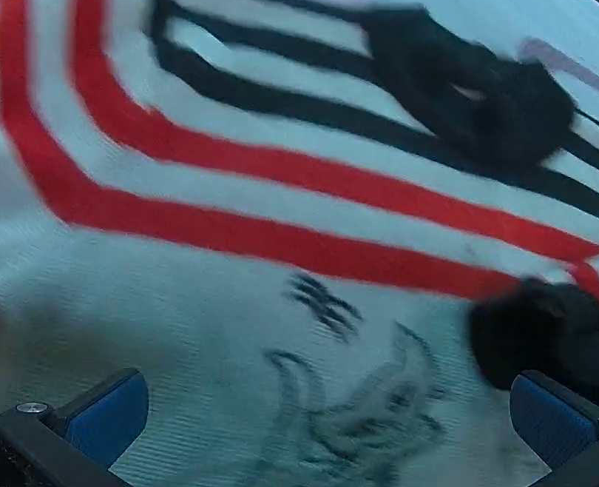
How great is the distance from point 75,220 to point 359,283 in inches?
4.30

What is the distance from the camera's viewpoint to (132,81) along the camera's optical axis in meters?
0.218

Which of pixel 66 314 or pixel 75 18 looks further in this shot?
pixel 75 18

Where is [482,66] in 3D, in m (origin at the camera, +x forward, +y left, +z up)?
(0.313, -0.110, 0.108)

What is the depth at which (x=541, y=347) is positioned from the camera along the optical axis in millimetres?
225

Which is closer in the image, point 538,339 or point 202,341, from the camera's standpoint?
point 202,341

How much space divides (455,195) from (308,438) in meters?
0.137

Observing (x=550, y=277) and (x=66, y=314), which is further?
(x=550, y=277)

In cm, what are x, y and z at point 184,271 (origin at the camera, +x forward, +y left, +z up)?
(19.0, 4.0, -1.0)

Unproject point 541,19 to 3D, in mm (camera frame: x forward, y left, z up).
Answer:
(391, -193, 181)

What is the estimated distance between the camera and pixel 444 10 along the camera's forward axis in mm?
339

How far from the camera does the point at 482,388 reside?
214 millimetres

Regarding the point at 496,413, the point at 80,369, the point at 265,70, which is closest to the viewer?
the point at 80,369

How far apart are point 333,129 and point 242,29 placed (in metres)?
0.068

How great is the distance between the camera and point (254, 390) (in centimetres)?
18.2

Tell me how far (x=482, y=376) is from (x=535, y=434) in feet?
0.329

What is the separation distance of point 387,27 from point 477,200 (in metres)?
0.113

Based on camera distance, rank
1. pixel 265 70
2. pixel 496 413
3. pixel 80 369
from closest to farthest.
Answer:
pixel 80 369
pixel 496 413
pixel 265 70

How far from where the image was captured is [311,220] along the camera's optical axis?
22.1 cm

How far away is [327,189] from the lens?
0.759 feet

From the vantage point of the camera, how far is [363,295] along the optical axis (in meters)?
0.215

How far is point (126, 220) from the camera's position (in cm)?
18.9

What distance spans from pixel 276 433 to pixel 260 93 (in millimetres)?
145
